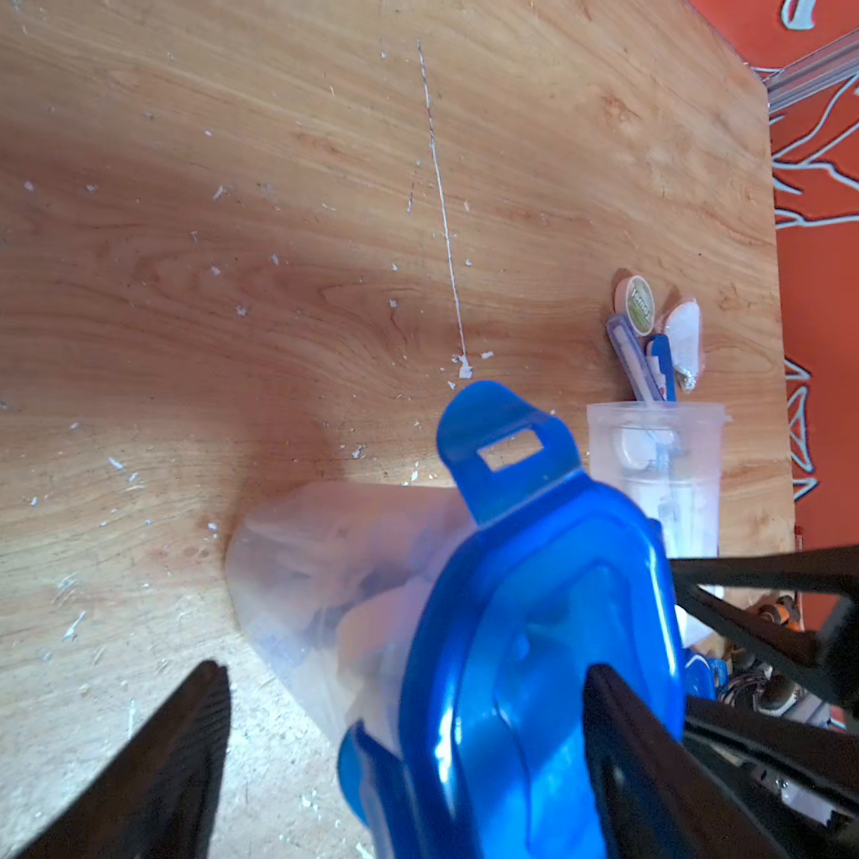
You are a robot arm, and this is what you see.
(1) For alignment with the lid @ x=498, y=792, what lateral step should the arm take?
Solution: 0.016 m right
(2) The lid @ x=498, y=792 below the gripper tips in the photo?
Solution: yes
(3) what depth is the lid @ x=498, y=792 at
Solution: 0.089 m
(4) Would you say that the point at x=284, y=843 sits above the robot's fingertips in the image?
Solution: no
